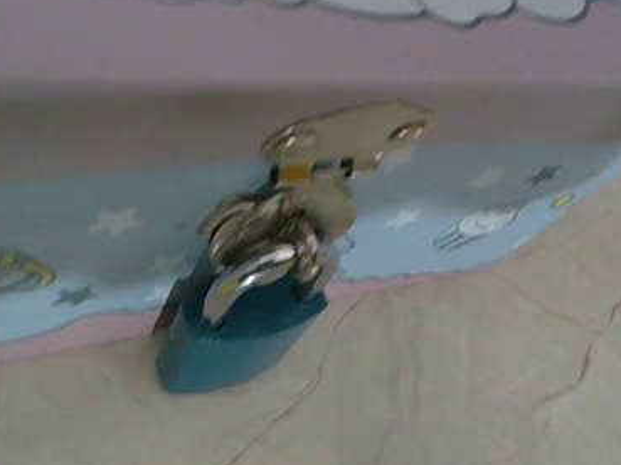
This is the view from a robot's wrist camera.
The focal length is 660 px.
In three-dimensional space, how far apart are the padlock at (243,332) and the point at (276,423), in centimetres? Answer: 2.8 cm
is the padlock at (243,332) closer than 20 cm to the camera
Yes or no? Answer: yes
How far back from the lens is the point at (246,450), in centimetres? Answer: 11.9 cm
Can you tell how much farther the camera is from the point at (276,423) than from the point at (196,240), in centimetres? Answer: 3.2 cm
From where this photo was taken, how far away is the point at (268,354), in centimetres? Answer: 11.4 cm
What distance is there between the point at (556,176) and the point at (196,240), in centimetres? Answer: 6.2 cm
